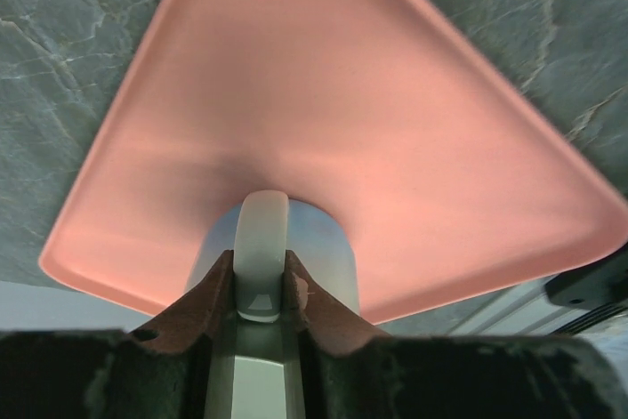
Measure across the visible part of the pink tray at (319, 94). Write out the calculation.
Actual span: about 20.2 cm
Opposite edges: (88, 157), (581, 157)
Span in pixels = 581 - 88 = 493 px
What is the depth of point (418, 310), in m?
0.251
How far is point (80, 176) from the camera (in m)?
0.183
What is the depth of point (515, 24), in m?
0.116
